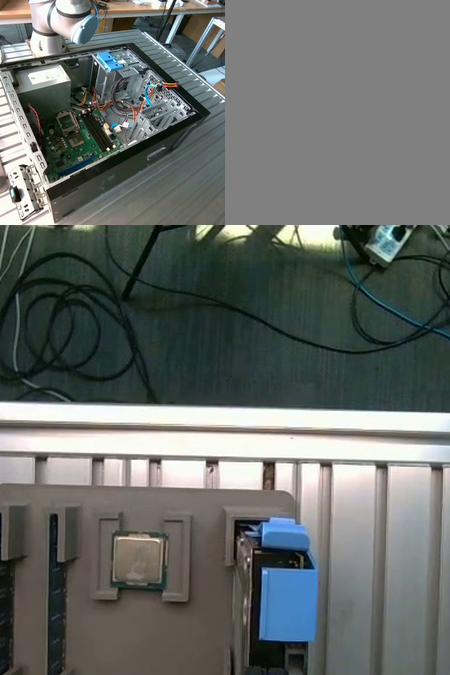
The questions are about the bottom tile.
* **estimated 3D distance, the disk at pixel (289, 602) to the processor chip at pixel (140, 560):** 0.161 m
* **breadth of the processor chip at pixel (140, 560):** 0.036 m
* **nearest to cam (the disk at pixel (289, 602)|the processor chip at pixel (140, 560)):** the disk
